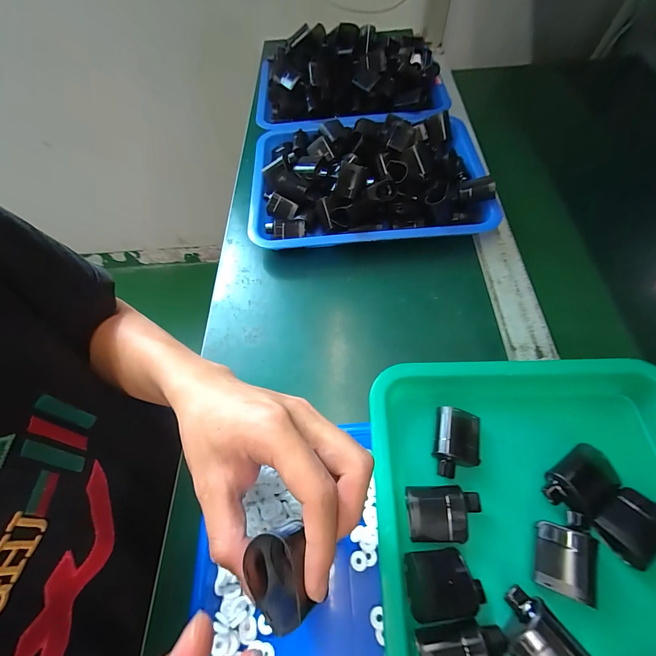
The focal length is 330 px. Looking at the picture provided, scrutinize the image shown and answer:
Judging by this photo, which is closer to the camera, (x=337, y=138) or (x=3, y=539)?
(x=3, y=539)

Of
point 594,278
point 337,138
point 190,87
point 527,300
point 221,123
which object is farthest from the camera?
point 594,278

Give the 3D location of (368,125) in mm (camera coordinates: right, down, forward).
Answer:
(58, -294, 474)

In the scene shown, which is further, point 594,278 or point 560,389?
point 594,278

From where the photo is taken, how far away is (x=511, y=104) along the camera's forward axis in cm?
87.3

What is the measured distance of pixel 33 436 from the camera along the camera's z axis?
203mm

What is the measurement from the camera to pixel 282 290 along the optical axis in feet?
1.387

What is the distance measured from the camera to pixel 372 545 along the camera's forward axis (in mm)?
271

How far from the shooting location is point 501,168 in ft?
3.597

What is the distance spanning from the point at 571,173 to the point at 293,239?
1.190 metres

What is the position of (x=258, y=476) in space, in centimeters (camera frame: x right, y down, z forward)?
(-3.8, 8.2, 17.9)

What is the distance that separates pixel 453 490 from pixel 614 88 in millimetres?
1172

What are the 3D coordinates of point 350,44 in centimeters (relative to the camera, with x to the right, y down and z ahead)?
(4.2, -51.8, 59.8)

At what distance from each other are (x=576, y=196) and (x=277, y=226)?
125.9cm

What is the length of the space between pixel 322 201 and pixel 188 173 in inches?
34.31

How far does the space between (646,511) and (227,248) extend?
50.2 cm

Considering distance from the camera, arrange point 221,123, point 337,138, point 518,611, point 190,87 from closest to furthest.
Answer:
point 518,611 → point 337,138 → point 190,87 → point 221,123

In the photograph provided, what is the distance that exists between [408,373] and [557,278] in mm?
1536

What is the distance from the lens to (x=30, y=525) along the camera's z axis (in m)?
0.191

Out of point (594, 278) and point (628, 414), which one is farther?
point (594, 278)

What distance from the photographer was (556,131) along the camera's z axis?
3.196 feet

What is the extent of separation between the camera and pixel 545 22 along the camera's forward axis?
934 millimetres

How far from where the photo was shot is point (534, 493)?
265mm
